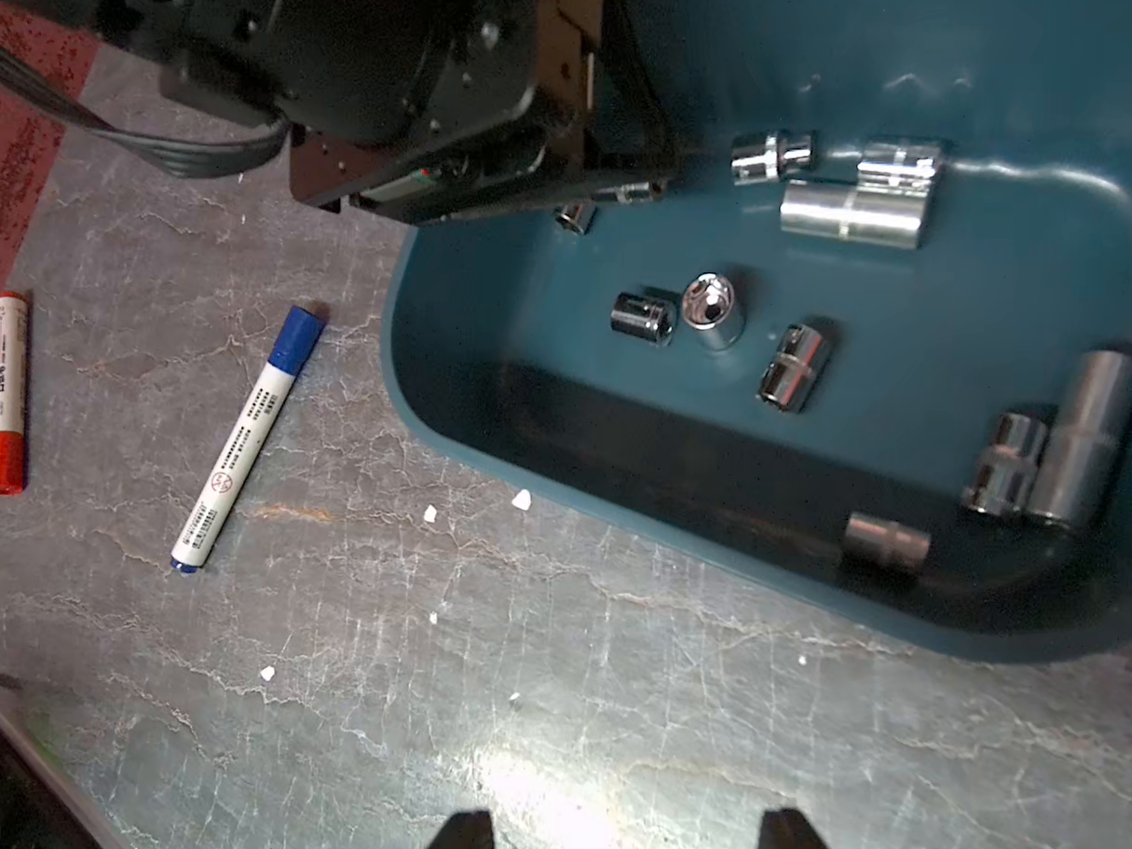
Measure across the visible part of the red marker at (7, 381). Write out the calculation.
True size ≈ 14.6 cm
Edge pixels: (5, 494), (10, 293)
Size in the image = √((10 − 5)² + (494 − 293)²) = 201 px
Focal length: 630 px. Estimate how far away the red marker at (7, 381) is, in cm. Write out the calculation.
Depth = focal length × true size / size in the image = 630 × 14.6 / 201 = 45.8 cm
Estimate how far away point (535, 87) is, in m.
0.128
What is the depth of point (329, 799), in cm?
28.2
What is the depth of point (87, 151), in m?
0.477
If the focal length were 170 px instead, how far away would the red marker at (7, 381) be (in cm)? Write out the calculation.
Depth = focal length × true size / size in the image = 170 × 14.6 / 201 = 12.3 cm
